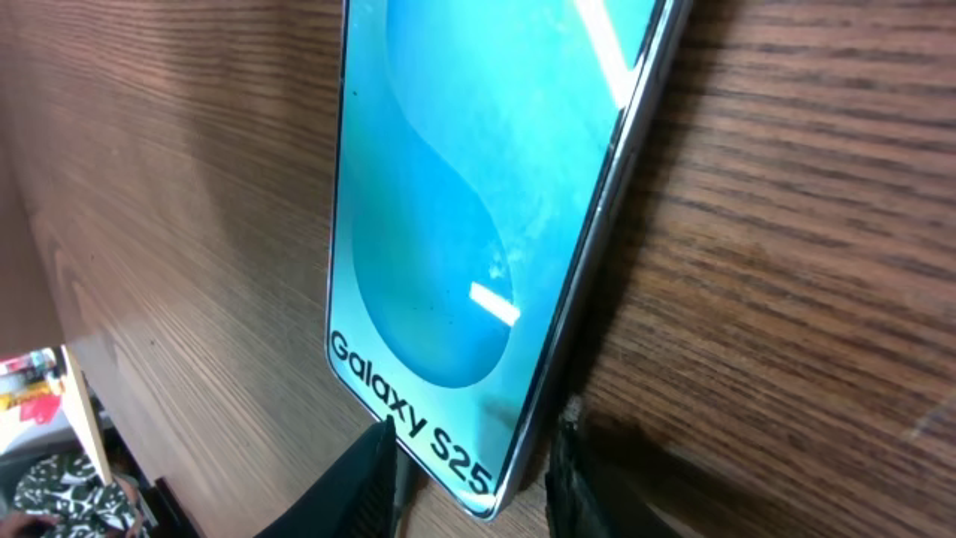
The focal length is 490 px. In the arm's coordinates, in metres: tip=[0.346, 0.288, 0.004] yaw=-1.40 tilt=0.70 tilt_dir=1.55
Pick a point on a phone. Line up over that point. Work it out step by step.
Phone: at (499, 91)
Going straight down, the gripper lands at: (487, 434)
Error right in the image ~ 0.004 m
Error up in the image ~ 0.065 m
Image right, in the arm's axes = (cos(yaw), sin(yaw)) = (cos(-1.40), sin(-1.40)) = (0.170, -0.985)
Image up, in the arm's axes = (-sin(yaw), cos(yaw)) = (0.985, 0.170)
Move = error right * image right + error up * image up = 0.004 * (0.170, -0.985) + 0.065 * (0.985, 0.170) = (0.065, 0.007) m
New position = tip + move = (0.346, 0.288) + (0.065, 0.007) = (0.411, 0.295) m
Length of the move = sqrt(0.065**2 + 0.007**2) = 0.065 m
Already lined up (within 0.02 m)? 0.065 >= 0.02, so no
